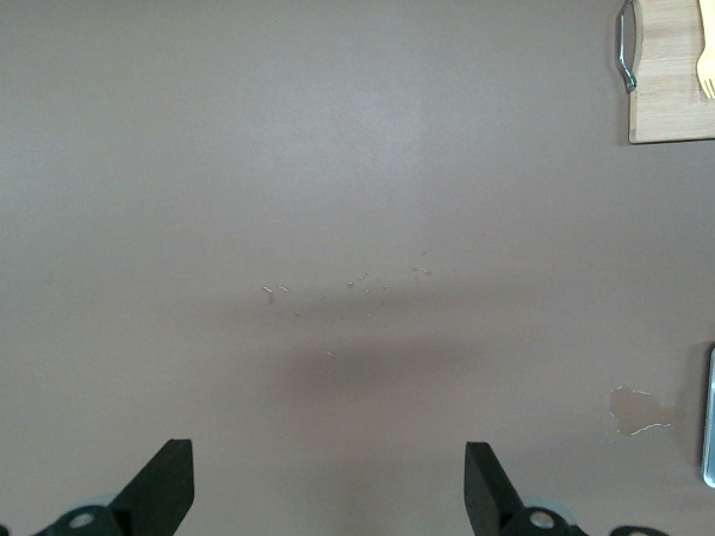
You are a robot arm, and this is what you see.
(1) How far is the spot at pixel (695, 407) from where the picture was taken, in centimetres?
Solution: ~60.5 cm
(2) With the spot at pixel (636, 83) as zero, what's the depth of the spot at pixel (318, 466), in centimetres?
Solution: ~9.5 cm
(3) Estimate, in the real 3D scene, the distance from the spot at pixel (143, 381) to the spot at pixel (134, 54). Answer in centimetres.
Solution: ~41.7 cm
